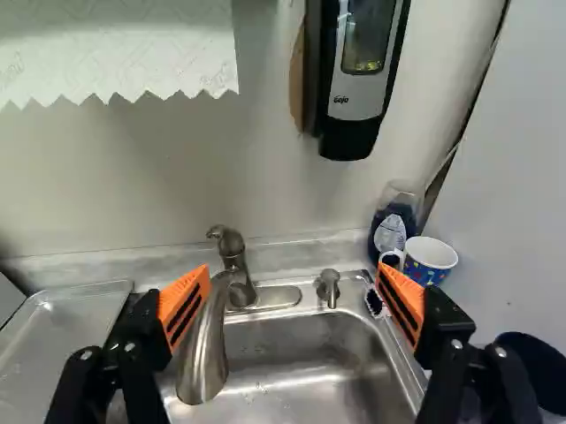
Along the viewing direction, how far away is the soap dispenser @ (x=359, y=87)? 274 mm
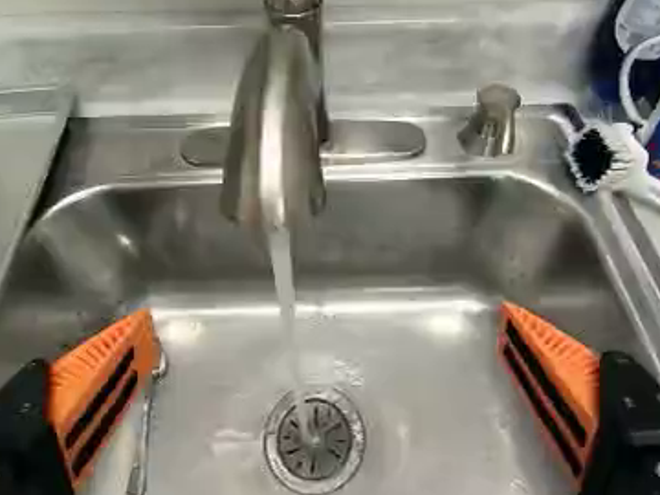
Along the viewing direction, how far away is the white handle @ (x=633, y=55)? 375 mm
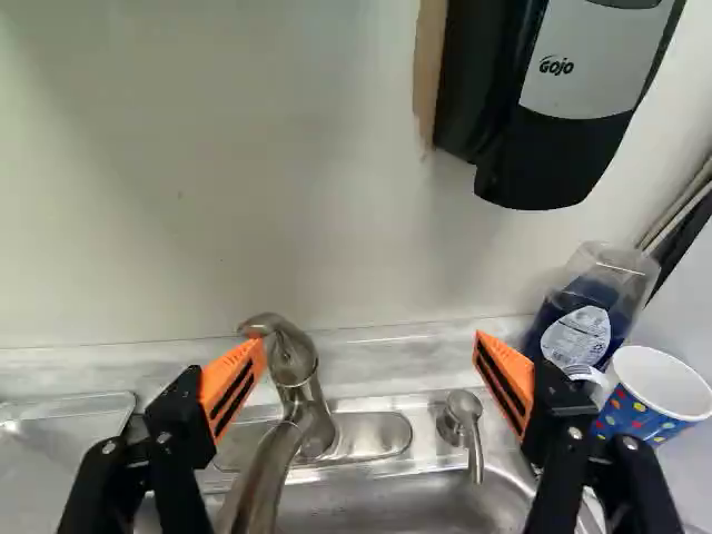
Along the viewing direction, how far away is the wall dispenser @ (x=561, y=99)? 152 mm
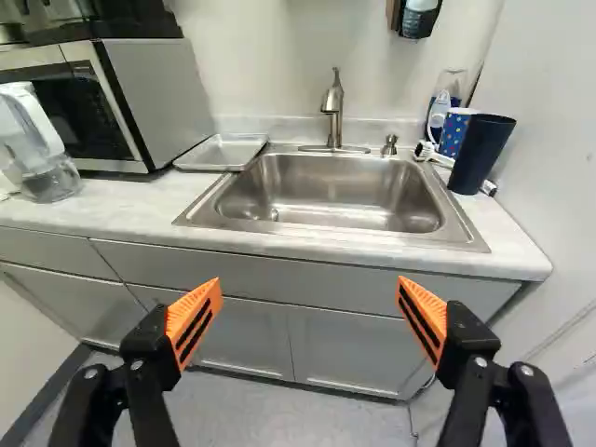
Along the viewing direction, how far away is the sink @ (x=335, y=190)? 829 mm
